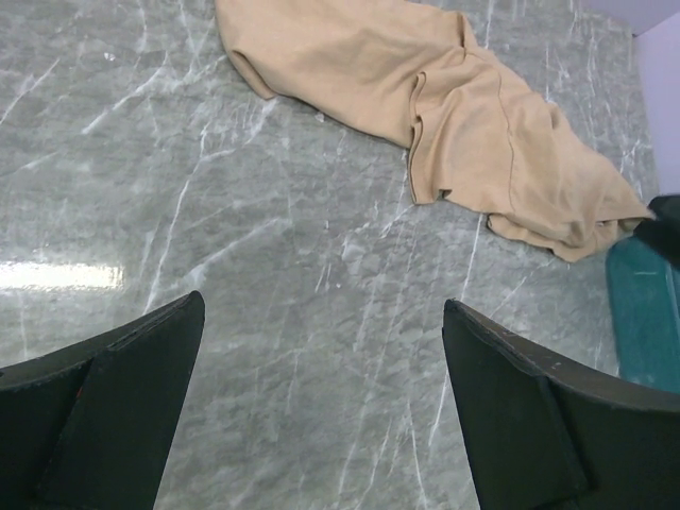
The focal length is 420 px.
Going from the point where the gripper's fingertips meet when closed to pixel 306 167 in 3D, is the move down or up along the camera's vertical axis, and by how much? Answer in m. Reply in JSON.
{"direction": "up", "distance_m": 0.099}

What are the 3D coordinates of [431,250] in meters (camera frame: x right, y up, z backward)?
(0.096, 0.008, -0.427)

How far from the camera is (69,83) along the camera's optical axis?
300 millimetres

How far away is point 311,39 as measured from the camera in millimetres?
358

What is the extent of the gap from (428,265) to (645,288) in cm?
29.7

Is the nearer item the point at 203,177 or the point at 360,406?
the point at 203,177

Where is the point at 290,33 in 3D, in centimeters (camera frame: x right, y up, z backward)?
(-4.1, 19.3, -35.6)

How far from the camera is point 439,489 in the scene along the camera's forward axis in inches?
15.18

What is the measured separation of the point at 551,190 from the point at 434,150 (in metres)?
0.17

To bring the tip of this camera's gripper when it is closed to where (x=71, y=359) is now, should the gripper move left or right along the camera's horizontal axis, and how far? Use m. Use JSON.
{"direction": "left", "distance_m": 0.050}

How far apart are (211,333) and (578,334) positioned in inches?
17.37

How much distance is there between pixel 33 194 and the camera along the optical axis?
0.28 meters

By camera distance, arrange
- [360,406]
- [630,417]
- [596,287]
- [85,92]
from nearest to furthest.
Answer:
[630,417]
[85,92]
[360,406]
[596,287]

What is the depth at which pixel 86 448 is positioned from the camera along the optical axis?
0.270ft

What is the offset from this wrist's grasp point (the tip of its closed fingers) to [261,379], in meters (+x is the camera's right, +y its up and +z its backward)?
(-0.055, -0.079, -0.179)

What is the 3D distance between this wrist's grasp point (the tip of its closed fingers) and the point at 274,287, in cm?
20.2

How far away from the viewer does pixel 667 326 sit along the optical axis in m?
0.47

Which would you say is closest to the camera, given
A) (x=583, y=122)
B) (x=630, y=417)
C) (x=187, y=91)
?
(x=630, y=417)

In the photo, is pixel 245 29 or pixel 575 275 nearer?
pixel 245 29

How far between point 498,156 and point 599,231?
7.84 inches

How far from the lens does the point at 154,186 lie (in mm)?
315

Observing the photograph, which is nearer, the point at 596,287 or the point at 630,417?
the point at 630,417

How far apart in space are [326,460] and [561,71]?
598 millimetres

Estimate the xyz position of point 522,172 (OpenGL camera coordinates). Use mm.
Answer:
(218, 101, -491)

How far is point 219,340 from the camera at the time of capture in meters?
0.32

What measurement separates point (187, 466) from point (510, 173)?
0.44 m

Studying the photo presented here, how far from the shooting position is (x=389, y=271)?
399 mm
